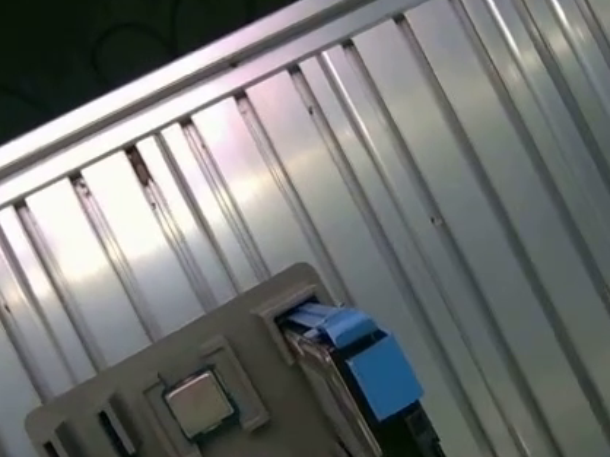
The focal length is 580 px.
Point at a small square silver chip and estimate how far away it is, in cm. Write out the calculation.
Pixel: (199, 405)
Endpoints: (186, 380), (213, 429)
Span in pixels = sqrt((213 - 186)**2 + (429 - 380)**2) = 56 px
Real span ~ 3.4 cm
Depth = focal length * real span / span in pixels = 580 * 3.4 / 56 = 35.2 cm
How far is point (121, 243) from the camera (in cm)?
37.4
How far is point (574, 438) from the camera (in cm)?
38.0
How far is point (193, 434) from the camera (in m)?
0.351
